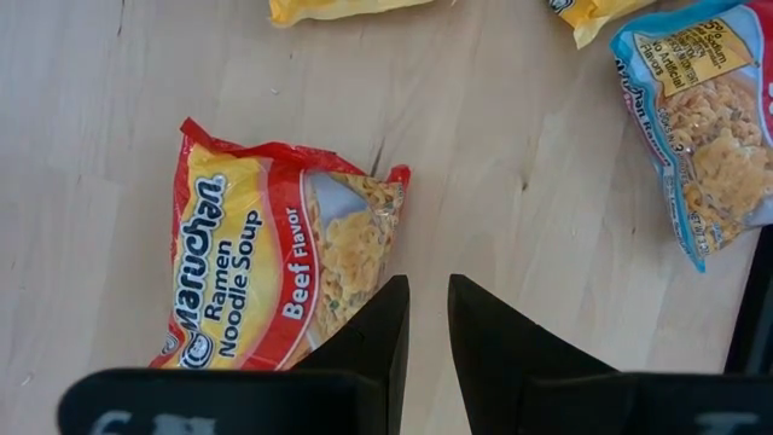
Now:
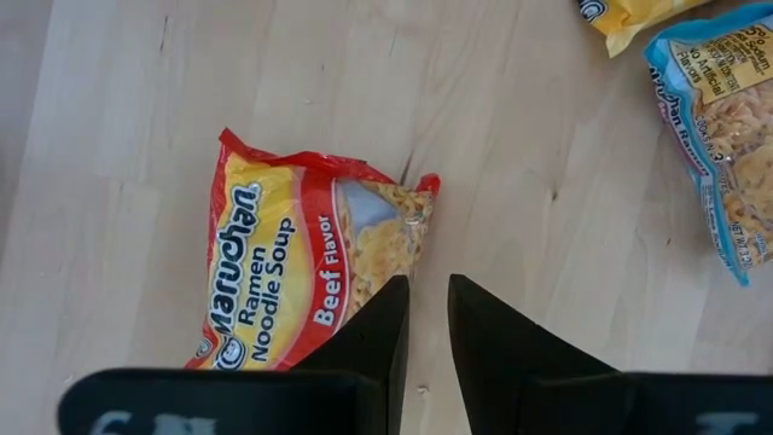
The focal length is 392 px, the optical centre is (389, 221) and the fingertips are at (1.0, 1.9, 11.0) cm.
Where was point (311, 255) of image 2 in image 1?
[278, 248]
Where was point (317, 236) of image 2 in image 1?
[284, 228]
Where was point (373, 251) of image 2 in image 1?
[343, 244]
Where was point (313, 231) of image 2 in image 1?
[281, 223]
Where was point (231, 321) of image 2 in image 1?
[197, 316]
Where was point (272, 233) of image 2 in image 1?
[238, 226]
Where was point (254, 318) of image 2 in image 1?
[221, 313]
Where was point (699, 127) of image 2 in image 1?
[662, 119]
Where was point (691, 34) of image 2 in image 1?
[654, 27]
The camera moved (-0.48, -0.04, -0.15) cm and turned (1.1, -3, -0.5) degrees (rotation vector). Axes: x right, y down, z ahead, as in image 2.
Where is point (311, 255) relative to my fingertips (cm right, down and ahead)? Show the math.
Same point in image 1: (278, 248)
Lens distortion: small, but there's too little parallax to triangulate reliably
Depth ≈ 18.8 cm
Right of the camera = (x − centre x) × depth / focal length = (311 − 389) × 18.8 / 392 = -3.7 cm
Down from the camera = (y − centre y) × depth / focal length = (255 − 221) × 18.8 / 392 = 1.6 cm
From the fingertips = (right, down, depth) − fingertips = (-3.7, 1.6, 18.8) − (1.0, 1.9, 11.0) = (-4.7, -0.3, 7.8) cm
Between the fingers? no
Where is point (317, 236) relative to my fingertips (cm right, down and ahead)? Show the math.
Same point in image 1: (284, 228)
Lens distortion: small
Without the rotation = (284, 228) rotated by (-1.1, 3, 0.5) degrees = (306, 235)
Parallax in x = 306 − 317 = -11 px
Pixels from centre = 306 − 389 = -83 px
Depth = (focal length × move right − pixels from centre × move ahead) / parallax = (392 × (-0.48) − (-83) × (-0.15)) / (-11) = (-188.16 − 12.45) / (-11) = -200.61 / (-11) = 18.2 cm
Right of the camera = (x − centre x) × depth / focal length = (317 − 389) × 18.2 / 392 = -3.3 cm
Down from the camera = (y − centre y) × depth / focal length = (236 − 221) × 18.2 / 392 = 0.7 cm
From the fingertips = (right, down, depth) − fingertips = (-3.3, 0.7, 18.2) − (1.0, 1.9, 11.0) = (-4.3, -1.2, 7.2) cm
Between the fingers? no
